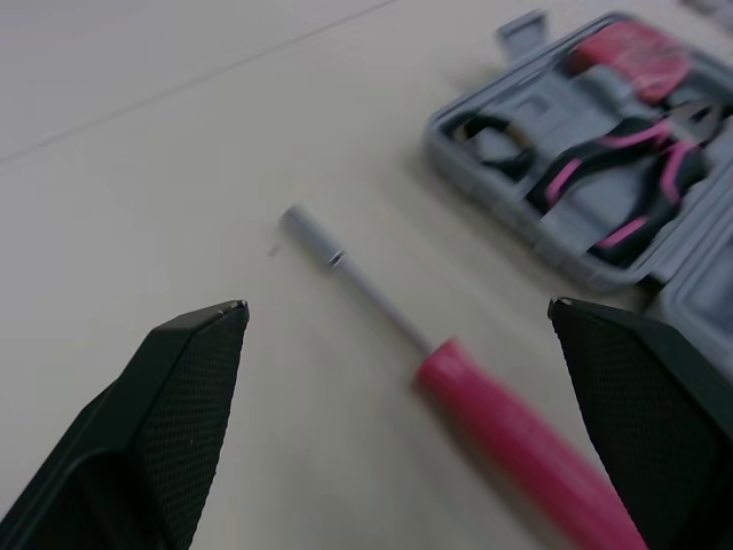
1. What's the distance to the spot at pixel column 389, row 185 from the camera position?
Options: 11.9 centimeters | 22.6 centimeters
22.6 centimeters
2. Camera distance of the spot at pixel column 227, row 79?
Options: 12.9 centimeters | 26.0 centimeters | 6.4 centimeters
26.0 centimeters
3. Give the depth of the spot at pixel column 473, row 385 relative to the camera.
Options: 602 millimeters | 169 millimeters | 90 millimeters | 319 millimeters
169 millimeters
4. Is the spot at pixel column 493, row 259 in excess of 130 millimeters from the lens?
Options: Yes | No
Yes
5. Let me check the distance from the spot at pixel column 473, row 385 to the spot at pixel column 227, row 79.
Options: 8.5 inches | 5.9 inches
8.5 inches
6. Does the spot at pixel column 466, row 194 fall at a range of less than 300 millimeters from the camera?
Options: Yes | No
Yes
